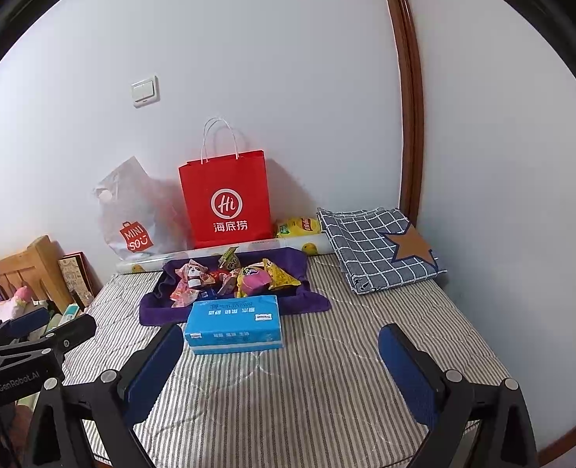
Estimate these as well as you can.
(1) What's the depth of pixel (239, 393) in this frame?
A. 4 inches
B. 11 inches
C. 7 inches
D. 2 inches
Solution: B.
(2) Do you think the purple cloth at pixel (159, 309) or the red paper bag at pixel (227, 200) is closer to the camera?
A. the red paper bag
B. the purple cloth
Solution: B.
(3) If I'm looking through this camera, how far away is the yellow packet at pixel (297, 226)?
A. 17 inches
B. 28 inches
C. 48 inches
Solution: B.
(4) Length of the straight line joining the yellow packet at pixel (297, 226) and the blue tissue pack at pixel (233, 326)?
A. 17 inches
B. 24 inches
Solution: A.
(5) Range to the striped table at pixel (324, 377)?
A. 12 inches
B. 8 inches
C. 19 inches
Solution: A.
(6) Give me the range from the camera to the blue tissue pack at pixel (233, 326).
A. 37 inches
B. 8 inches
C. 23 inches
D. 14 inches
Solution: D.
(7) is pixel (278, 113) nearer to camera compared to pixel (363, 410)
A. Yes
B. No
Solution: B.
